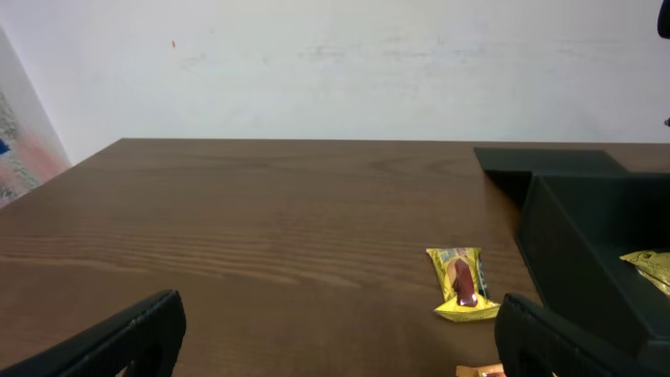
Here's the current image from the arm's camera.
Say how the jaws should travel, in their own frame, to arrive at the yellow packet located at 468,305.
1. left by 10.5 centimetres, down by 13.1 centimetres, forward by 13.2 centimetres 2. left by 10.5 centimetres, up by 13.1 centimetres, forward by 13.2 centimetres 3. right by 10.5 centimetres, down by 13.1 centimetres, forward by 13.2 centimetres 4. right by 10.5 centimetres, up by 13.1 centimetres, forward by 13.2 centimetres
3. right by 10.5 centimetres, down by 13.1 centimetres, forward by 13.2 centimetres
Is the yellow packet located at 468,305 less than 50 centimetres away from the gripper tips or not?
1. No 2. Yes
2. Yes
